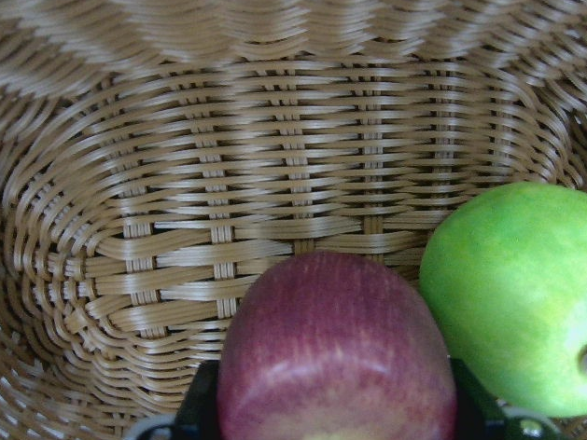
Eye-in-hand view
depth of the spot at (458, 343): 15.8cm
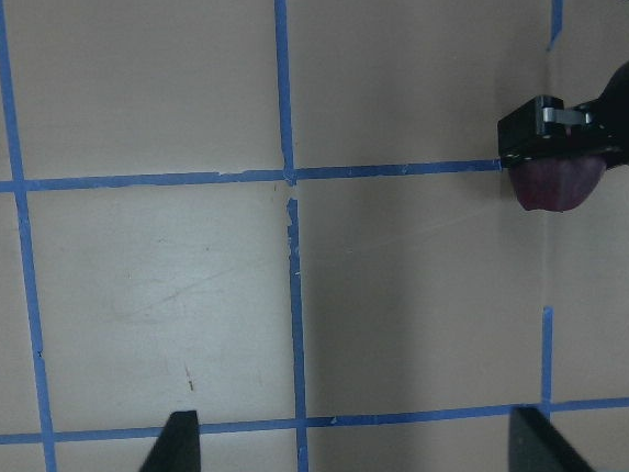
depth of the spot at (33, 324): 46.3cm
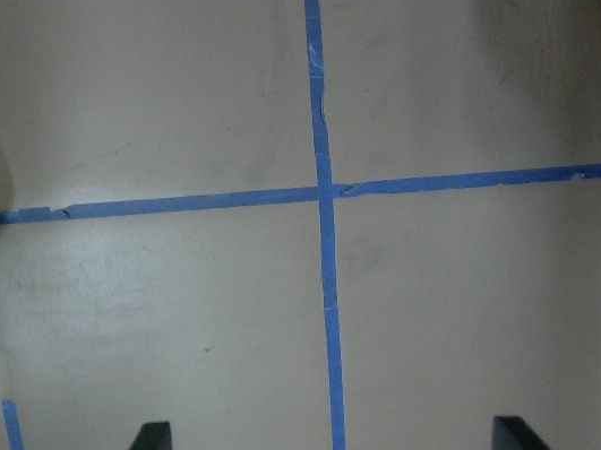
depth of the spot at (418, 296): 38.2cm
